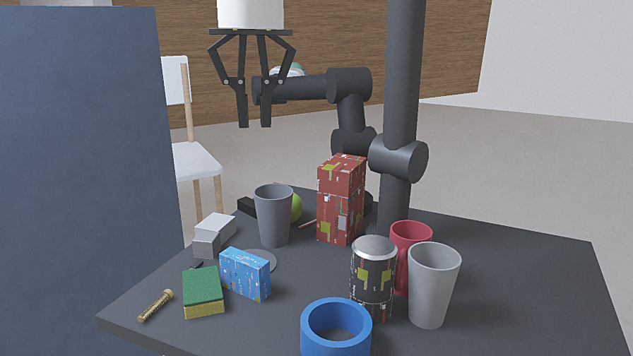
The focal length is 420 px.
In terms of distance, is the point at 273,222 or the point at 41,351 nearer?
the point at 273,222

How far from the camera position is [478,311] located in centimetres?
65.3

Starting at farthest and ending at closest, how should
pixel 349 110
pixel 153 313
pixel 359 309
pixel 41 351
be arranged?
pixel 41 351 → pixel 349 110 → pixel 153 313 → pixel 359 309

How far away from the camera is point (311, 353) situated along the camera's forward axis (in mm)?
536

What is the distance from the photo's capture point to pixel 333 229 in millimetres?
817

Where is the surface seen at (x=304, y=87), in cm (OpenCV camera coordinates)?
(-2.9, -21.2, 96.9)

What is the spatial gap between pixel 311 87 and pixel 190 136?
3.732 ft

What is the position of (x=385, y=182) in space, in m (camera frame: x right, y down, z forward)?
(0.126, 0.008, 0.758)

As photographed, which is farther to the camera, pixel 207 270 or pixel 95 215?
pixel 95 215

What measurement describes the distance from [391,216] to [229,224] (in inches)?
12.75

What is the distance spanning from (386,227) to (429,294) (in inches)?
8.44

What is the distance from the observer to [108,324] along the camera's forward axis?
2.061 ft

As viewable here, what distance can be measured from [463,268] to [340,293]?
0.792ft

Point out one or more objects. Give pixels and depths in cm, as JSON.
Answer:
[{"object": "block", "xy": [218, 225], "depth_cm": 82.1}, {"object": "cup", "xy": [273, 213], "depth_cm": 77.4}, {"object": "sponge", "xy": [202, 292], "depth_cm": 63.9}]

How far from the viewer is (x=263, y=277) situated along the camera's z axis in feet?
2.152

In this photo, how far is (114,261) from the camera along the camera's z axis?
110.2 centimetres

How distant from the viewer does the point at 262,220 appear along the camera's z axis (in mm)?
788

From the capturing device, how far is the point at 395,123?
0.703 m
